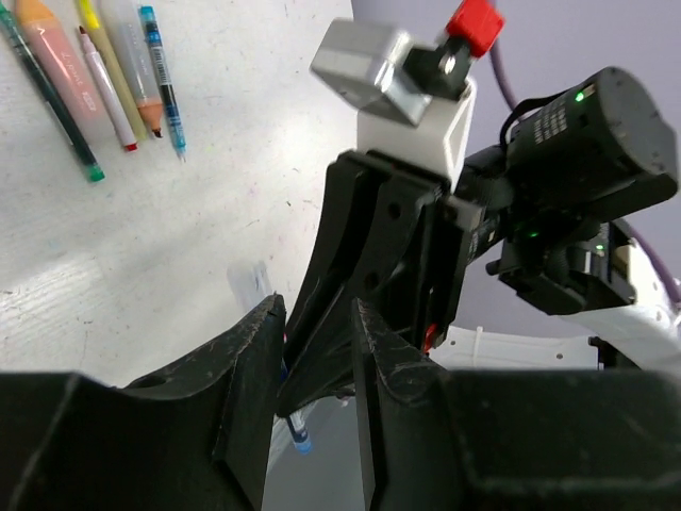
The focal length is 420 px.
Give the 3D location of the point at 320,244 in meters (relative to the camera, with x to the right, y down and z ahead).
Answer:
(-0.006, -0.008, 0.212)

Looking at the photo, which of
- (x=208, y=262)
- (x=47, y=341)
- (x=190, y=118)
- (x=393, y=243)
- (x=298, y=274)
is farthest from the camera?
(x=298, y=274)

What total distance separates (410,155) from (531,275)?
0.404ft

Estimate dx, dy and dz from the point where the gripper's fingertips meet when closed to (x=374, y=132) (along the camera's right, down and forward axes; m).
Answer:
(0.025, -0.075, 0.044)

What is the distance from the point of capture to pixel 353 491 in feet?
2.35

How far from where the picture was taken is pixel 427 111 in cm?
17.2

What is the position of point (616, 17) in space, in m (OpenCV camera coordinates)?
(0.374, -0.319, 0.545)

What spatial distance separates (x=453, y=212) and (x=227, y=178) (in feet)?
0.98

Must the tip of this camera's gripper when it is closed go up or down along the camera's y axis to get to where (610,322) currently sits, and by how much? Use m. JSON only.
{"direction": "down", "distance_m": 0.029}

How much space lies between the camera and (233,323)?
443 millimetres

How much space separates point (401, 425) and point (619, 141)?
189 mm

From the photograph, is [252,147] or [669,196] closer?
[669,196]

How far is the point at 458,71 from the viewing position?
159mm

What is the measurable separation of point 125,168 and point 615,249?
1.217 ft

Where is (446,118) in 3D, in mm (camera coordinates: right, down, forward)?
(47, -58, 171)

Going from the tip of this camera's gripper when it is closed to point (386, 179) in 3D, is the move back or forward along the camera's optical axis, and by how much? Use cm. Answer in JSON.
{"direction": "forward", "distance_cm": 4.3}

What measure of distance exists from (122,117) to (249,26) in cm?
20.5

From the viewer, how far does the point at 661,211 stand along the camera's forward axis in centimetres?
59.8

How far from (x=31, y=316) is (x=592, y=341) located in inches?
20.17

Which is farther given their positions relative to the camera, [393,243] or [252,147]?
[252,147]

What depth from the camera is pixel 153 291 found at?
356 millimetres

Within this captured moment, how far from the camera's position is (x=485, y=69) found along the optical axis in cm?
64.0

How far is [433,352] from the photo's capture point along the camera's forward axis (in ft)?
1.72

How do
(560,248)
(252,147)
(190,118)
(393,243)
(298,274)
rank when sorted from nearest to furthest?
(393,243)
(560,248)
(190,118)
(252,147)
(298,274)

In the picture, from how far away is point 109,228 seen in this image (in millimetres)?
319

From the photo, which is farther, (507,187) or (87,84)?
(87,84)

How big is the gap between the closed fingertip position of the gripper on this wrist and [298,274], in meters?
0.40
